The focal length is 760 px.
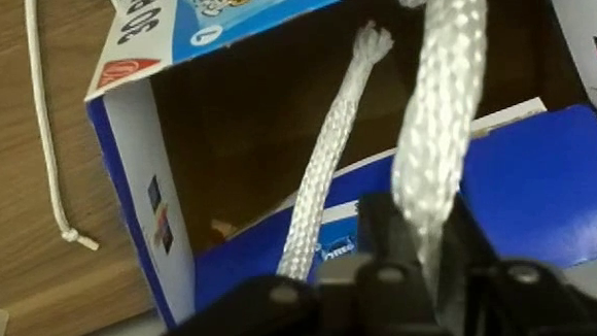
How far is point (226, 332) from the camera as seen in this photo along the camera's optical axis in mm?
111

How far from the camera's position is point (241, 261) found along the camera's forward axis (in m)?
0.429

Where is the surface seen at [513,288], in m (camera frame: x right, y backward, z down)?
(0.035, -0.126, 0.020)

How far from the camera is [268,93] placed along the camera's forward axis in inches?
22.28

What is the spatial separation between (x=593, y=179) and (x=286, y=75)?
0.835ft

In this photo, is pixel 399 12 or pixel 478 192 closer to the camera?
pixel 478 192

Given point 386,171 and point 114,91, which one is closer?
point 114,91

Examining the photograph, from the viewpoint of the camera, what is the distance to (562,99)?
46.0 cm

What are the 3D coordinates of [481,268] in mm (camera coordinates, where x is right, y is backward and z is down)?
(33, -137, 18)

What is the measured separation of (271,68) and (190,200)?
15.0cm

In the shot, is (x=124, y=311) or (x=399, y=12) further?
(x=124, y=311)

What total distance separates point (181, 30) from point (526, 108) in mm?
209

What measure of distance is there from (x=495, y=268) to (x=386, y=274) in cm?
2.0

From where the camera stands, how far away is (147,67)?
30.4 centimetres

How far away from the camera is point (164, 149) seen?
400 mm

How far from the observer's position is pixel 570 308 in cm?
11.9

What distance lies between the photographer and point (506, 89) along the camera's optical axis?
0.560 metres

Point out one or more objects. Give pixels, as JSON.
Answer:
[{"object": "rope", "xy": [441, 75]}]
